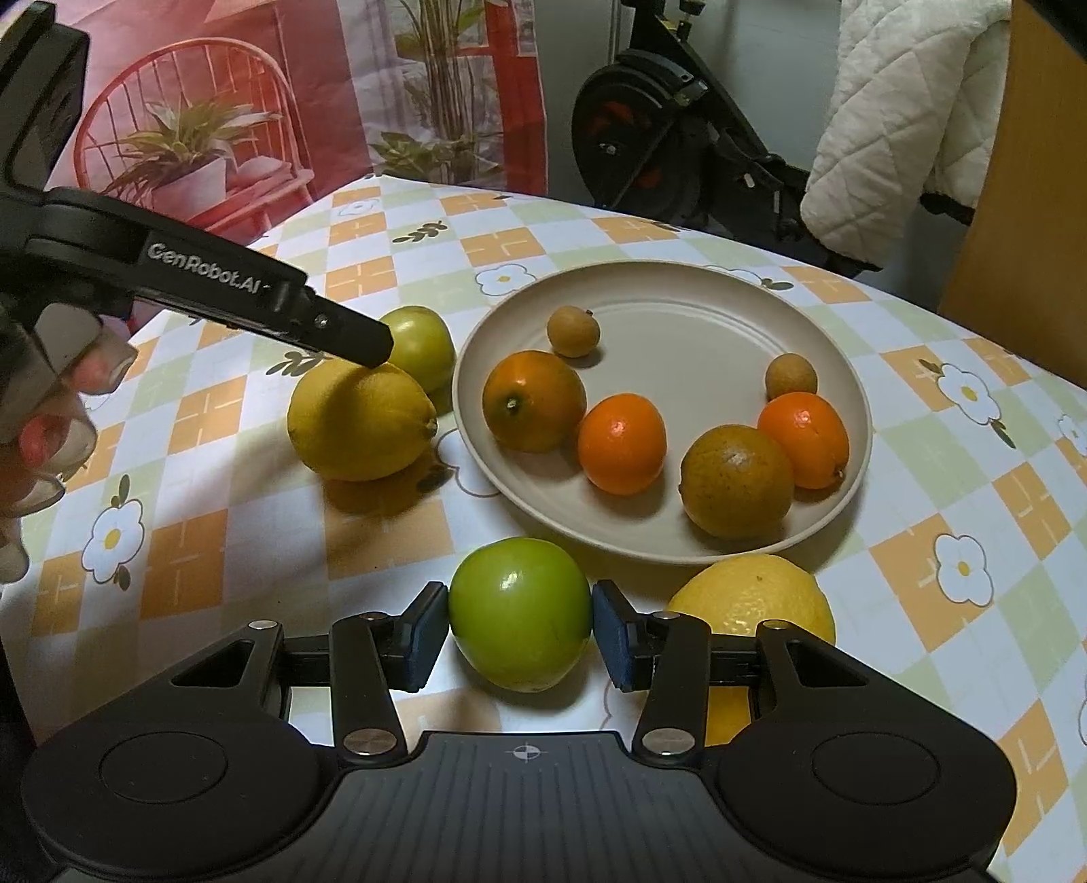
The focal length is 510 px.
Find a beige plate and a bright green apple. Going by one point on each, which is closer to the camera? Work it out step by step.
Beige plate: at (688, 338), depth ≈ 26.4 cm
Bright green apple: at (518, 596), depth ≈ 12.9 cm
Depths: 12.9 < 26.4
Answer: bright green apple
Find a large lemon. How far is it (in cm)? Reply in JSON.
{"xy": [738, 593], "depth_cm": 12.8}
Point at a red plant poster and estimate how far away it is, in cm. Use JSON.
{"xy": [224, 115], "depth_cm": 58.2}
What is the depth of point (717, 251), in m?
0.342
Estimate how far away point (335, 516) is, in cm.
22.1
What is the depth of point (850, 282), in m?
0.315
